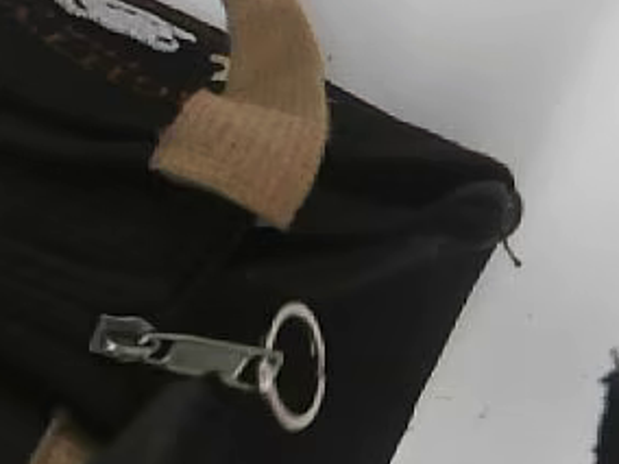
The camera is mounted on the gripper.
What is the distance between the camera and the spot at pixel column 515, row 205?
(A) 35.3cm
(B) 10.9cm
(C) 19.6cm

(A) 35.3cm

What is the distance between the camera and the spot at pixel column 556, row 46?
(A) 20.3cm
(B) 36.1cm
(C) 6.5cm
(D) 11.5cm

(B) 36.1cm

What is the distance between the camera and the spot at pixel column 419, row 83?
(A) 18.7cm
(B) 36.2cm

(B) 36.2cm

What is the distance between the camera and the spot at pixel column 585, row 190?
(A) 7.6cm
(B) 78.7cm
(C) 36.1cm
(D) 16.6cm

(C) 36.1cm

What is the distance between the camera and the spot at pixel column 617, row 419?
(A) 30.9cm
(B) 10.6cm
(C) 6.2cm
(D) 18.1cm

(B) 10.6cm

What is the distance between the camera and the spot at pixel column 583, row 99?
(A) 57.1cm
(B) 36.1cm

(B) 36.1cm

